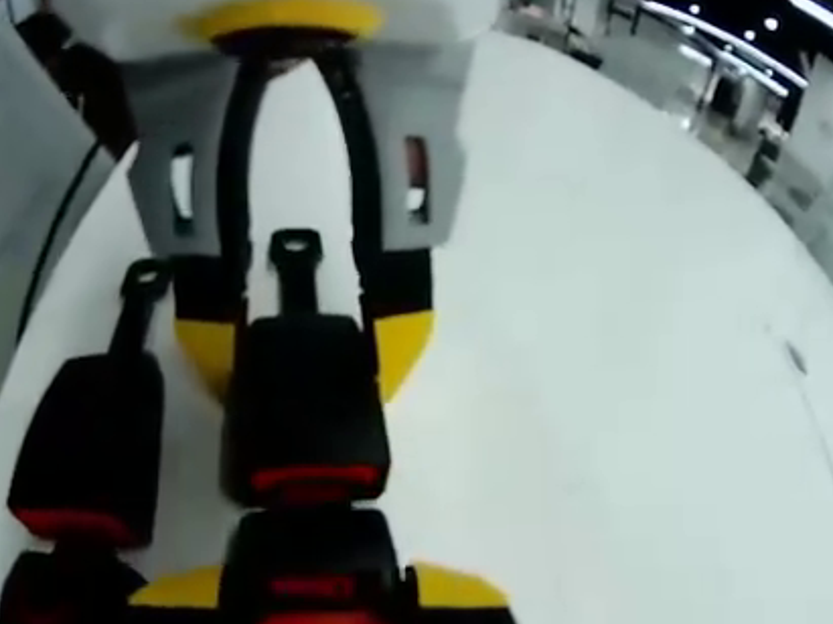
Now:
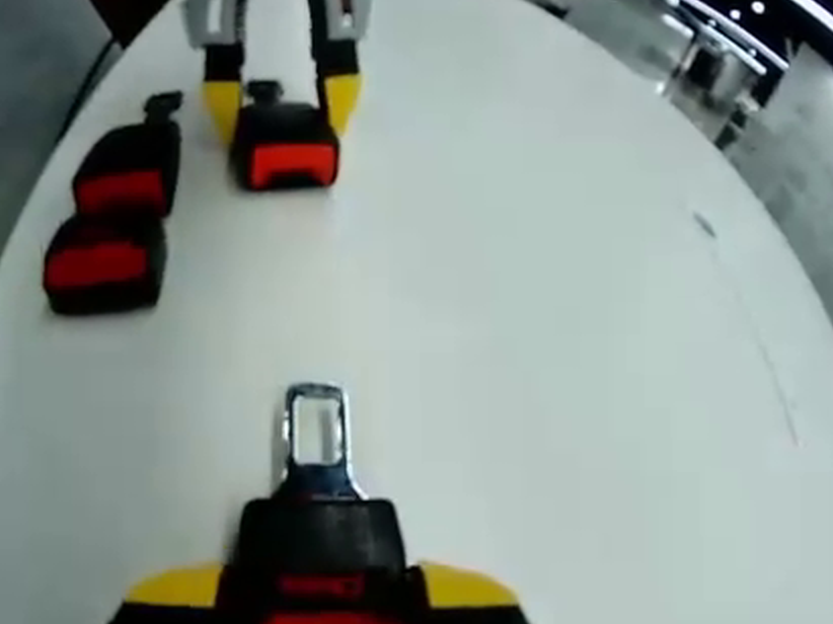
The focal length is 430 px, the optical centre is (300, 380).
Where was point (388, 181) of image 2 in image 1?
[462, 448]
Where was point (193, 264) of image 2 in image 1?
out of view
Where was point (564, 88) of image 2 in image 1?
[638, 181]
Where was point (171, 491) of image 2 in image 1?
out of view
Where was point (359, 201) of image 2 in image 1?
[422, 502]
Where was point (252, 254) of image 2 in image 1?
hidden
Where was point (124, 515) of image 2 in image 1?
out of view
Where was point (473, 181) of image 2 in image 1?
[573, 416]
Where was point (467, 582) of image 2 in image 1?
on the gripper
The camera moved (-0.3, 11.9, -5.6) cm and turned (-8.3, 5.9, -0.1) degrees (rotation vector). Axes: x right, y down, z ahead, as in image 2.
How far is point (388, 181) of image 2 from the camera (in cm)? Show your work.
Same point in image 1: (462, 448)
Lens distortion: too large to triangulate
Depth ≈ 22.7 cm
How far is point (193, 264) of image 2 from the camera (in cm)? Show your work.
Same point in image 1: out of view, so can't triangulate
Depth ≈ 18.7 cm
